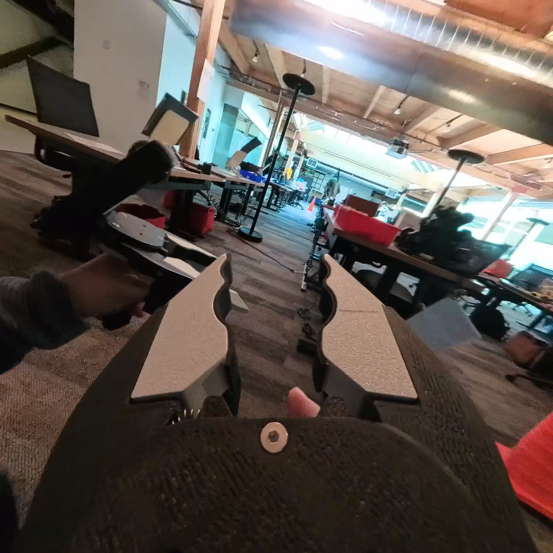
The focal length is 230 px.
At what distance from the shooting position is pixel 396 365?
0.228 ft

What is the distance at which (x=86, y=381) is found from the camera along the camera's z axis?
85.4cm

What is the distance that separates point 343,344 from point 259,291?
1895 millimetres

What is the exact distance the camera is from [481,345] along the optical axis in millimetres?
2670

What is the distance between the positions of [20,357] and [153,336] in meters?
0.25

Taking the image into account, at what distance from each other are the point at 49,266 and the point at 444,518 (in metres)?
1.89

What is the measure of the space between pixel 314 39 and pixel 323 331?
4.23 meters

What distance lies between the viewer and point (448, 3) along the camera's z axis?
2.50 m

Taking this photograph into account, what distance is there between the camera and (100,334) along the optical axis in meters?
1.05

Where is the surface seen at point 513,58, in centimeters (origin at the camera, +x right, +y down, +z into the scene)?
(231.5, -212.4, 226.1)

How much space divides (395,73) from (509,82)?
4.134 feet

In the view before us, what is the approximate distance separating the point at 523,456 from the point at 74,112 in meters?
3.53

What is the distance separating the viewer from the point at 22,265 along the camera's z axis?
1.28 metres

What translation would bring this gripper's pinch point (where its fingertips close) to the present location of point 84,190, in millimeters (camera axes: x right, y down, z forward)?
(-154, -56, 33)

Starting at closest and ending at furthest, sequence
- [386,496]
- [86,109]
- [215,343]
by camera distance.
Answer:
1. [386,496]
2. [215,343]
3. [86,109]

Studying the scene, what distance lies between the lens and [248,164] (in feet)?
15.46

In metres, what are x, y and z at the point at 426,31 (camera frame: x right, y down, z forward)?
(1.509, -2.458, 2.331)

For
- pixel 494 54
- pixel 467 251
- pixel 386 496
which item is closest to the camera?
pixel 386 496

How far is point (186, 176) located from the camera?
1.68 metres

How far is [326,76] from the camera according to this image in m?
4.89

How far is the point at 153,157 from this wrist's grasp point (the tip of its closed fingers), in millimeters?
138

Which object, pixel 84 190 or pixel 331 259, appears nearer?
pixel 331 259

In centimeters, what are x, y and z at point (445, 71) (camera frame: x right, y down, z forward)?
(201.9, -245.7, 277.8)

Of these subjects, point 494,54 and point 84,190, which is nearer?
point 84,190

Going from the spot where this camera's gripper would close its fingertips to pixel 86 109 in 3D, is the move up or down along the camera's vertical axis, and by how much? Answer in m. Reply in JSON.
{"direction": "up", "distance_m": 1.364}

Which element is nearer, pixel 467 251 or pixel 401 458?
pixel 401 458

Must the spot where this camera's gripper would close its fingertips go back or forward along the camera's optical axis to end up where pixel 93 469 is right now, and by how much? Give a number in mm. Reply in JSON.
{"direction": "back", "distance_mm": 104}
